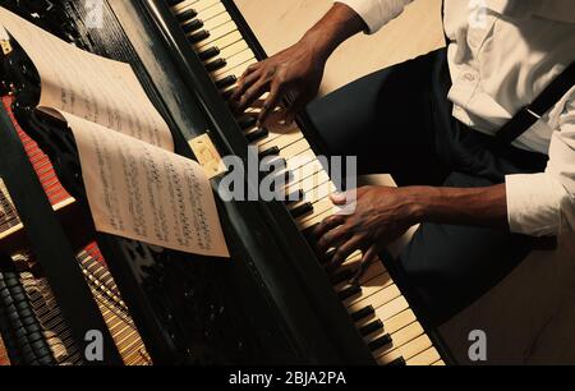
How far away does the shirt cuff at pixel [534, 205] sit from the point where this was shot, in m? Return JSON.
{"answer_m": 1.45}
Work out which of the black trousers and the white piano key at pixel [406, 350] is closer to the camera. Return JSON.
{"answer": "white piano key"}
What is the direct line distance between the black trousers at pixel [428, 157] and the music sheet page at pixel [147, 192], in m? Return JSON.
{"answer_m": 0.65}
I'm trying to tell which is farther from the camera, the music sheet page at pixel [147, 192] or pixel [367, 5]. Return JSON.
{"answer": "pixel [367, 5]"}
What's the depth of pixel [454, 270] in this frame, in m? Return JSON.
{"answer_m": 1.61}
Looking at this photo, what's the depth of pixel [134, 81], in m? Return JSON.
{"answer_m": 1.50}
